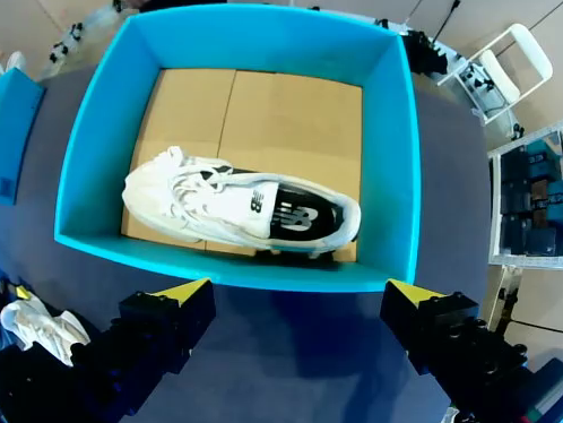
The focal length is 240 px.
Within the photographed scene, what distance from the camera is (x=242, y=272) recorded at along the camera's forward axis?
184 mm

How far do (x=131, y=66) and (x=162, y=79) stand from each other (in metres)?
0.083

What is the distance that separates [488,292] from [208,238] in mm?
1816

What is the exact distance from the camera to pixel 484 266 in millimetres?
342

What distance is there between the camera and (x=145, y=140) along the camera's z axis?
31.8cm

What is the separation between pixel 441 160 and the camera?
349 millimetres

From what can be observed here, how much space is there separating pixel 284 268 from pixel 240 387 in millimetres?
244

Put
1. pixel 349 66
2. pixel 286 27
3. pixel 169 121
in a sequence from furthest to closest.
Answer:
1. pixel 169 121
2. pixel 349 66
3. pixel 286 27

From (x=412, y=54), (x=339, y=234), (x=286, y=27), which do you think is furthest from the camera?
(x=412, y=54)

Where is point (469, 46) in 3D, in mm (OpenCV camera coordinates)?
(1463, -1283, 1079)

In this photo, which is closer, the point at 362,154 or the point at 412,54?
the point at 362,154

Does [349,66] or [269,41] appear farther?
[349,66]

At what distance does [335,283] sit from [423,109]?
36.9 centimetres

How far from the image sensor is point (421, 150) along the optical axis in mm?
347

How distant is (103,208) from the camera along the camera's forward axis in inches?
10.19

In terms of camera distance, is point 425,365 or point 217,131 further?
point 217,131

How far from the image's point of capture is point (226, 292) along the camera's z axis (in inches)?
12.35

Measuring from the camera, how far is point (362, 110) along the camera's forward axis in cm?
34.0

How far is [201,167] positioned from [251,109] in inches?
5.98

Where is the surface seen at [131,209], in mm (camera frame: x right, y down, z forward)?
(-189, 1, 257)

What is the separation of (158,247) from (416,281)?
38.4cm

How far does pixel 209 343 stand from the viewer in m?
0.305

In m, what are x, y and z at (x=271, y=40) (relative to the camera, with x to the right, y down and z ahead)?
(-0.017, -0.229, 0.261)
